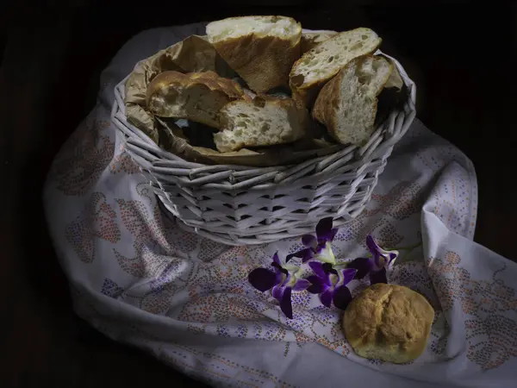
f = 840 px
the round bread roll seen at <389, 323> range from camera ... 75 cm
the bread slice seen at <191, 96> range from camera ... 77 cm
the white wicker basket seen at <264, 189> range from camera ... 74 cm
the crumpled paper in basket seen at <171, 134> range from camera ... 77 cm
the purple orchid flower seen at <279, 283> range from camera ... 80 cm
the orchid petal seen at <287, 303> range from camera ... 78 cm
